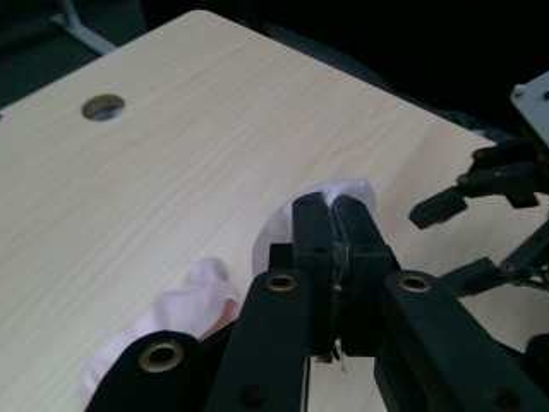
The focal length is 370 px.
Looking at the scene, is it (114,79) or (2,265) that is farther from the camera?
(114,79)

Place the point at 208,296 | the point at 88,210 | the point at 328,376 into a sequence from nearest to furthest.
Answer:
the point at 328,376 < the point at 208,296 < the point at 88,210

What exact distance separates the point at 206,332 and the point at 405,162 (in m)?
0.279

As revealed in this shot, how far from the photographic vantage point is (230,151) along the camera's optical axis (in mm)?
417

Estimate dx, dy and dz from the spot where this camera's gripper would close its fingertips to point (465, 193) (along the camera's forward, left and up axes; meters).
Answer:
(0.149, -0.123, 0.017)

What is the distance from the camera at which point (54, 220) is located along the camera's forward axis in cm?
35.7

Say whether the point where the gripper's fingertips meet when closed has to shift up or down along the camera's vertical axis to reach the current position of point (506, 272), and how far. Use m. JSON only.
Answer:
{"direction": "down", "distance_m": 0.032}

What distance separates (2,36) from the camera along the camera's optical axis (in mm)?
1602

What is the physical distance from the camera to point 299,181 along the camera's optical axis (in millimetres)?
395

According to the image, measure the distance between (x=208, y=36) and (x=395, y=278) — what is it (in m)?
0.565

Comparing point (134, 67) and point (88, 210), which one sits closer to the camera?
point (88, 210)

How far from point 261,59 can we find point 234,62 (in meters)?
0.039

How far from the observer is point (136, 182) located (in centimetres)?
38.7

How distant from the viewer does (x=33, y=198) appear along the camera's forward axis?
371 millimetres

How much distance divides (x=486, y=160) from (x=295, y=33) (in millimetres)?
618

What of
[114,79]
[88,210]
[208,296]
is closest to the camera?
[208,296]

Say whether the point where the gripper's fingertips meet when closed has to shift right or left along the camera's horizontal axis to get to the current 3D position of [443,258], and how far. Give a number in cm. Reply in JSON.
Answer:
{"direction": "right", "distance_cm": 14.5}

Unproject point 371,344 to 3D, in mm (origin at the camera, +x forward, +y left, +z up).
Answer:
(80, -21, -30)

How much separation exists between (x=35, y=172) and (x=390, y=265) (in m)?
0.414

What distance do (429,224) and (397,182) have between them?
0.406 ft

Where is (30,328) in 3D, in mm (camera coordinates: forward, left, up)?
(297, 189, -95)

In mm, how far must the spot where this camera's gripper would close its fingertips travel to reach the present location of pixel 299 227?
26

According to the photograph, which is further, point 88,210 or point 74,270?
point 88,210

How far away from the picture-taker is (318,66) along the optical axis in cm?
52.3

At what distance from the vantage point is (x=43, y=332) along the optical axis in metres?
0.296

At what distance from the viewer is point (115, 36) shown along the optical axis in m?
1.635

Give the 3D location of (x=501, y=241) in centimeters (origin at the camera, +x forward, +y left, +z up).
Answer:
(35.8, -22.7, -3.5)
